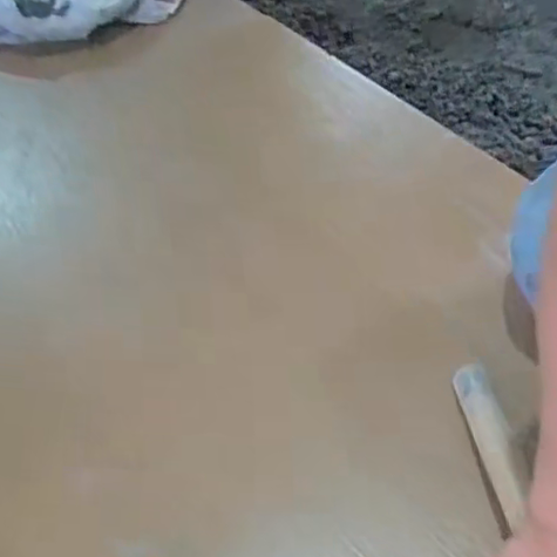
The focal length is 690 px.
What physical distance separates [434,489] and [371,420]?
6.4 cm

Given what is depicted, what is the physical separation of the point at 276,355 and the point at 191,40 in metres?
0.428

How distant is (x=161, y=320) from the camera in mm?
567

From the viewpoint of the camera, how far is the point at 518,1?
97.2cm

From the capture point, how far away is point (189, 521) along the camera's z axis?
45.1 cm

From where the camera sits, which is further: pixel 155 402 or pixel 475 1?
pixel 475 1

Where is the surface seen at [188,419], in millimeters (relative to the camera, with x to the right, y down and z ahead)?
(-65, 101, 496)

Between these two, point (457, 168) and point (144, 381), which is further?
point (457, 168)

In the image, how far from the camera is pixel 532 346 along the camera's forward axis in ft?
1.648

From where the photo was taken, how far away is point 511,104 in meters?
0.724

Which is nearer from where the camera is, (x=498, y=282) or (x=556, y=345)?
(x=556, y=345)

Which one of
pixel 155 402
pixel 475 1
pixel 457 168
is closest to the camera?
pixel 155 402

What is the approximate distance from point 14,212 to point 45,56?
0.238 meters

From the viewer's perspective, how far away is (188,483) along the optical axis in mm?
466

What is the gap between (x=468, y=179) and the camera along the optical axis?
0.641m

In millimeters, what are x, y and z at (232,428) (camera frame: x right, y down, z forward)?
(-32, 107, 488)

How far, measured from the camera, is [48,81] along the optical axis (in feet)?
2.577

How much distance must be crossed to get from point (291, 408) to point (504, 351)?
0.529ft

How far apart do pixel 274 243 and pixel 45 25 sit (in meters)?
0.396

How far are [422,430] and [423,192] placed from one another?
0.817ft

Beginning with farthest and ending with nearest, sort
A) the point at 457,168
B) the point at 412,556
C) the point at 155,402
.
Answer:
the point at 457,168 > the point at 155,402 > the point at 412,556

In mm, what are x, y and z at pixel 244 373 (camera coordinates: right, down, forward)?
(-26, 72, 521)

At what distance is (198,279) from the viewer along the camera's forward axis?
595 millimetres
